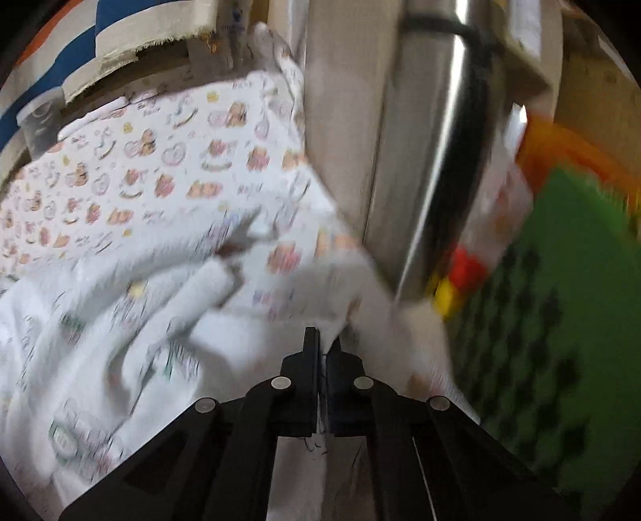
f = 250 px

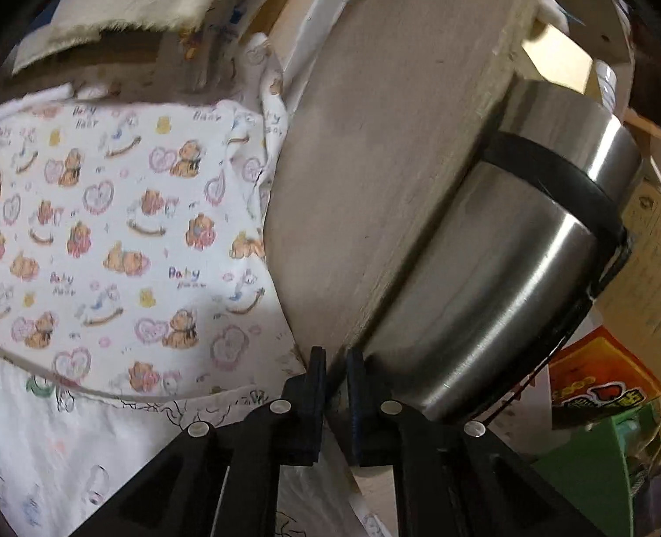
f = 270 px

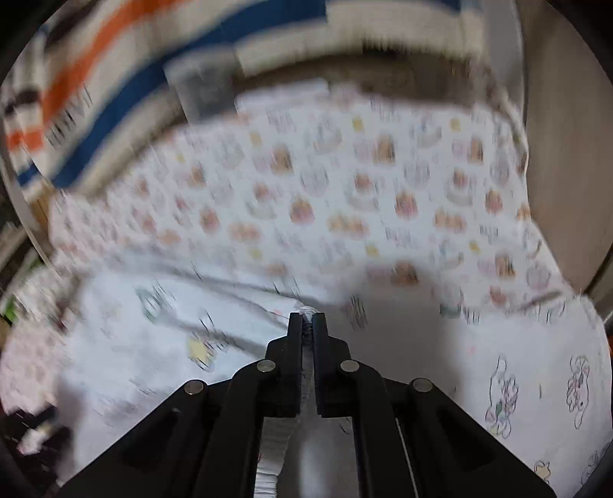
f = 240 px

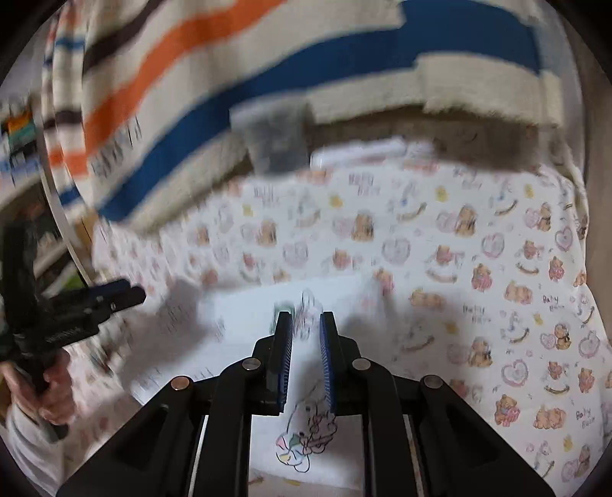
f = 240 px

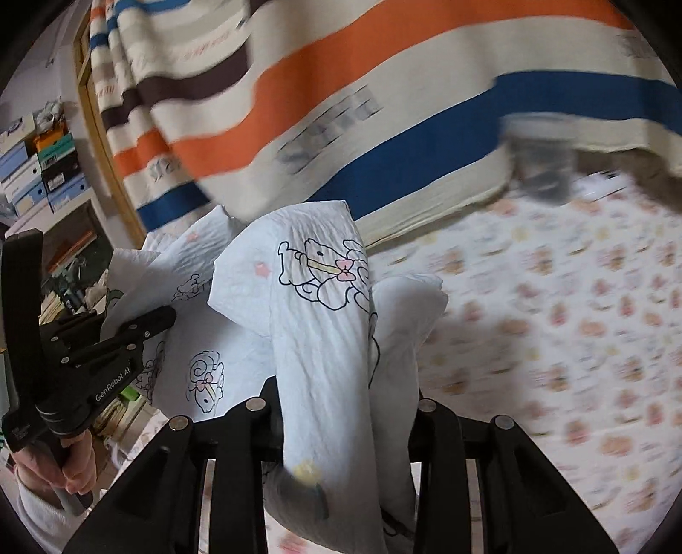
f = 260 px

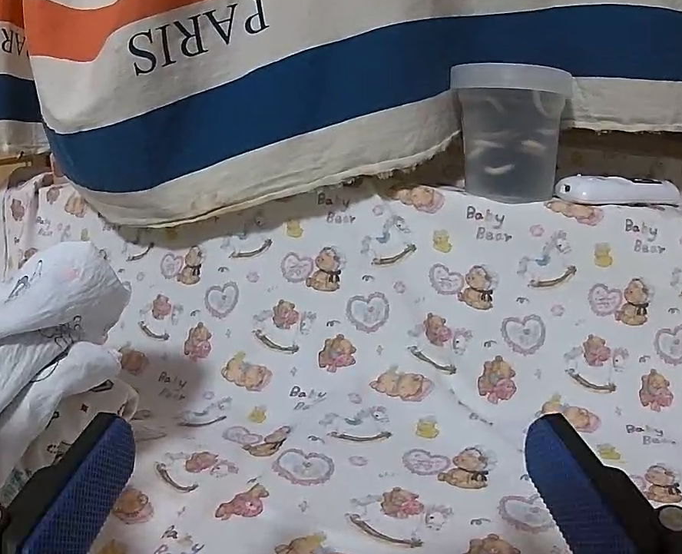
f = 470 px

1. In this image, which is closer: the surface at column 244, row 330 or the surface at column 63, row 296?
The surface at column 63, row 296.
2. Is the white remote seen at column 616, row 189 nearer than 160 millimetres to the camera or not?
Nope.
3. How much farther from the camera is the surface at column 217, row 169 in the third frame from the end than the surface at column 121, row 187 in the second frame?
122 millimetres.
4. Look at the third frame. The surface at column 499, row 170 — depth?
209 millimetres.
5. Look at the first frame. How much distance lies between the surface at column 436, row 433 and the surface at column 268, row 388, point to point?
53 millimetres.
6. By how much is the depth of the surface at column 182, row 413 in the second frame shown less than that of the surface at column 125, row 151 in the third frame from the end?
163 millimetres.
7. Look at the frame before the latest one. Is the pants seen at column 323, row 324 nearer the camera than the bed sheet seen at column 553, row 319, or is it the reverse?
The pants.
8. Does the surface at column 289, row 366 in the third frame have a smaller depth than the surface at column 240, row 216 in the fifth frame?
Yep.
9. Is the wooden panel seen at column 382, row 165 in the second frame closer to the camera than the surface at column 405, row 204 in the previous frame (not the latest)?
Yep.
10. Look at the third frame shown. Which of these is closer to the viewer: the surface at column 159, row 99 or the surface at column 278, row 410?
The surface at column 278, row 410.
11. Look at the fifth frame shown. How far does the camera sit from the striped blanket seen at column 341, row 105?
229 millimetres.
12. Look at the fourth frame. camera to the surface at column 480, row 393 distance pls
142 millimetres.
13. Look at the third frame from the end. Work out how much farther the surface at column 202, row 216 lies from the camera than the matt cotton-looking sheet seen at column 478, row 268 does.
123 millimetres.
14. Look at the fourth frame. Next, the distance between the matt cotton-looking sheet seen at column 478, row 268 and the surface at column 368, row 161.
189 millimetres.
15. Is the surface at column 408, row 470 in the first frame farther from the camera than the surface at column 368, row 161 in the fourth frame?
Nope.
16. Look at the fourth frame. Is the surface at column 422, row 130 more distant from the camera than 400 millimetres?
Nope.
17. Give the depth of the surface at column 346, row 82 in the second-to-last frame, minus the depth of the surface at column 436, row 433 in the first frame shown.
160 millimetres.
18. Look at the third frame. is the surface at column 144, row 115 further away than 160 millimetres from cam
Yep.
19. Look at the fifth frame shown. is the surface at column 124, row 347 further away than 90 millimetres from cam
Yep.
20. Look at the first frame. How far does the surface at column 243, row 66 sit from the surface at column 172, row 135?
135 millimetres.
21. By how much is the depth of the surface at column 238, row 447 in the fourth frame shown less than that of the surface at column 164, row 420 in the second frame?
64 millimetres.
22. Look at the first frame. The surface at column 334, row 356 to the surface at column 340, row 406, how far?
26 millimetres.
